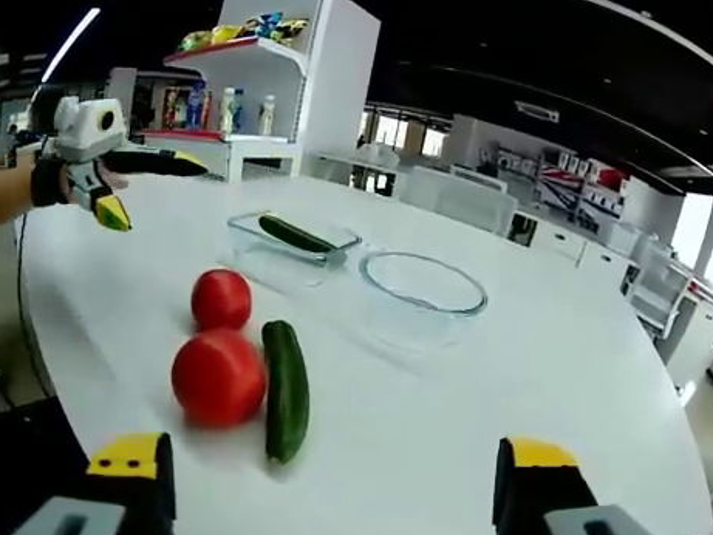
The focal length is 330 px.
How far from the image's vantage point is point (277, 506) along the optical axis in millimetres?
169

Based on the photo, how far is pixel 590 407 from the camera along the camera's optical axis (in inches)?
12.24

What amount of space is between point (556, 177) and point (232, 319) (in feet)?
26.629

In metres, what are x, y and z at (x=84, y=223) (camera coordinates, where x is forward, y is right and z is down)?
(0.532, -0.599, -0.108)

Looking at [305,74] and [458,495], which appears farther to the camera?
[305,74]

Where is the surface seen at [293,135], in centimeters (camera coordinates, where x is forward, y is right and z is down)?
(127.3, -25.8, -55.9)

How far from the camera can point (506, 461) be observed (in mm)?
85

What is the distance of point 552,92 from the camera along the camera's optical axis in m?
3.842

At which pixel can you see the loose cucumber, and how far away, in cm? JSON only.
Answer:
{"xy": [285, 388], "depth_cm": 23.8}

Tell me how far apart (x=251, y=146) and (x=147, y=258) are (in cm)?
77.5

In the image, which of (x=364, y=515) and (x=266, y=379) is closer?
(x=364, y=515)

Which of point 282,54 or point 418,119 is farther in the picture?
point 418,119

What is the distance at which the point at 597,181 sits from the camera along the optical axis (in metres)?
5.931

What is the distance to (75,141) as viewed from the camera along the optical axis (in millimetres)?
240

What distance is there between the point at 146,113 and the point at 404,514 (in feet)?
25.643

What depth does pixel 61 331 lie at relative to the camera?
24.6 cm

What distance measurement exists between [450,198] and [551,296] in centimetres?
65.8

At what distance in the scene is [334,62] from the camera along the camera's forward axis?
2.801 metres
